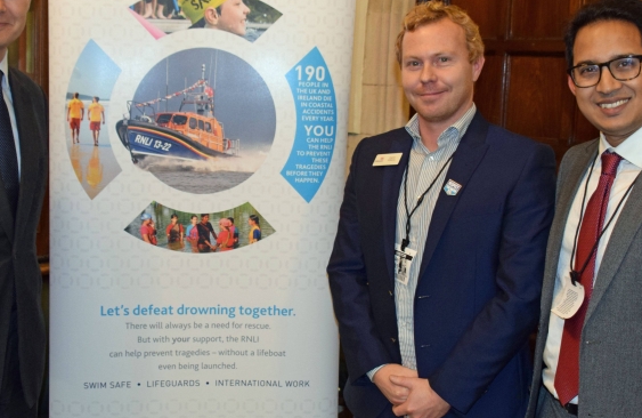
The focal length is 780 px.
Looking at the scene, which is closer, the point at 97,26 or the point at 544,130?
the point at 97,26

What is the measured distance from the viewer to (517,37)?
3.31 metres

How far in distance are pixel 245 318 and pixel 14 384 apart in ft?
2.08

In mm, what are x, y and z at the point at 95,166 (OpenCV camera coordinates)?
(-613, -116, 2087)

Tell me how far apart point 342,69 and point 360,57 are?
4.51 feet

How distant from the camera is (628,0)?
156 cm

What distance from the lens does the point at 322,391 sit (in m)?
2.26

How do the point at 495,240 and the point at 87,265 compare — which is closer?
the point at 495,240

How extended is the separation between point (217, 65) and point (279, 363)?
85cm

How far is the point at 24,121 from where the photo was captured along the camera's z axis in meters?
1.89

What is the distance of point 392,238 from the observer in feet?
6.19

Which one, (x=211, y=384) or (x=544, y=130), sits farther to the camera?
(x=544, y=130)

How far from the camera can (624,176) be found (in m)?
1.59

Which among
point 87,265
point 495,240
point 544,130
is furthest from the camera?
point 544,130

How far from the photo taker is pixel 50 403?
2.16 meters

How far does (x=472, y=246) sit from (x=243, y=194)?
0.67m

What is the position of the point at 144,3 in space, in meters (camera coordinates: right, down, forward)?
(-0.48, -0.55, 2.06)

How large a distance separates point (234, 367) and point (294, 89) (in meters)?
0.80

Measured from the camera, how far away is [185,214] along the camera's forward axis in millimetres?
2141

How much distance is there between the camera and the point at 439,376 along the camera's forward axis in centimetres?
177

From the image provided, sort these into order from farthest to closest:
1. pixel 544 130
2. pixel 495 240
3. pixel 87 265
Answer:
pixel 544 130 → pixel 87 265 → pixel 495 240

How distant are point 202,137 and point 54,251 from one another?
20.3 inches

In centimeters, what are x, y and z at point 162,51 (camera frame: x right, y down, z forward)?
(-43, -43, 208)
